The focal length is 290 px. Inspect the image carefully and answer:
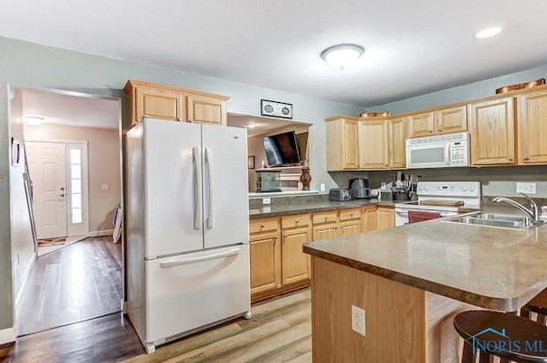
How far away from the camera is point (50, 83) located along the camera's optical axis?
2484 mm

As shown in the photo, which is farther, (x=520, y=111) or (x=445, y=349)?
(x=520, y=111)

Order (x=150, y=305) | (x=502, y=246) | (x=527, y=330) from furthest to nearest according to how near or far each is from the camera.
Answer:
(x=150, y=305), (x=502, y=246), (x=527, y=330)

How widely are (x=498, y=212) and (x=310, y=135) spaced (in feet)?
7.74

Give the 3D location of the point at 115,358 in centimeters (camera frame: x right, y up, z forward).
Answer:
(-112, -124, 211)

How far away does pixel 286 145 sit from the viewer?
4.80m

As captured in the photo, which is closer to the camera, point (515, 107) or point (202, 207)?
point (202, 207)

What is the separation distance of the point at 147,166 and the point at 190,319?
1.23m

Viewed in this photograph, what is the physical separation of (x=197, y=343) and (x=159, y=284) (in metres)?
0.55

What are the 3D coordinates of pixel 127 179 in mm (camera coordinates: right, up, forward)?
(-1346, 21, 2744)

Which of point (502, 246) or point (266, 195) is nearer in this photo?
point (502, 246)

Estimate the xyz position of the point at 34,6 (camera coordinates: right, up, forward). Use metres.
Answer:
(-1.55, 1.13, 1.93)

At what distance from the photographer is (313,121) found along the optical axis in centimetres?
416

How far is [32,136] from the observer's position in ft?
19.4

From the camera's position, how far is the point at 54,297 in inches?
124

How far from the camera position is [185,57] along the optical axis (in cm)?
273

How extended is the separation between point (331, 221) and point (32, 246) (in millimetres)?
4526

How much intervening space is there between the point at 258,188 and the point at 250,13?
2349mm

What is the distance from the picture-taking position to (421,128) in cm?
377

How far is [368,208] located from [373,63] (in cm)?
182

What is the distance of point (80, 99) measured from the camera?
4270mm

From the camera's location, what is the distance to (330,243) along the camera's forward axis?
1525 mm

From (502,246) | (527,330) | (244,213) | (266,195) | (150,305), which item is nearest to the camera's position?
(527,330)
